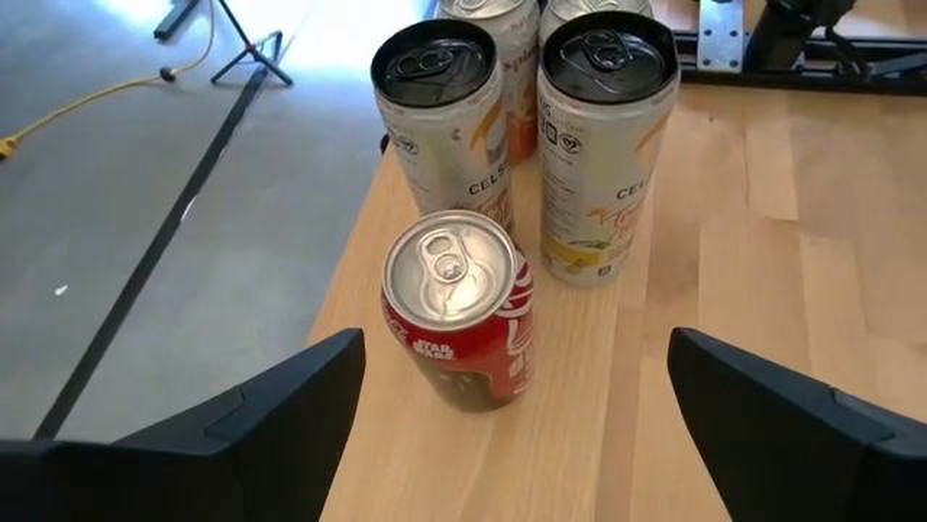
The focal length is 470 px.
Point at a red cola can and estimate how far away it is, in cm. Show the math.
Pixel: (456, 313)
Edges: (384, 309), (529, 309)
Span in the image = 529 − 384 = 145 px
Physical span ≈ 5.7 cm
Distance = focal length × physical span ÷ span in the image = 470 × 5.7 ÷ 145 = 18.5 cm
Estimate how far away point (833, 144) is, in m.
0.51
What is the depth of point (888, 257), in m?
0.44
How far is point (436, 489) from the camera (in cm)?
25.8
